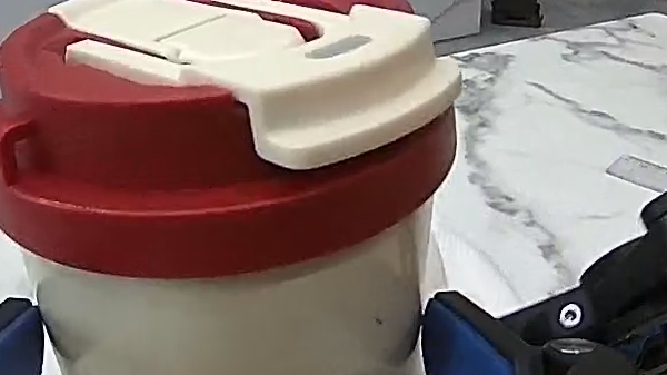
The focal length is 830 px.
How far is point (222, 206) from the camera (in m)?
0.10
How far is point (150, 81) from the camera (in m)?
0.11
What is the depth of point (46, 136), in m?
0.11
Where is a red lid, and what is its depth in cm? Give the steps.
Position in the image: (109, 173)
Edges: (184, 278), (229, 90)
Apparent size = √((229 - 184)² + (278 - 90)²) = 193 px
Real size ≈ 2.4 cm
Depth = focal length × real size / apparent size = 830 × 2.4 / 193 = 10.3 cm
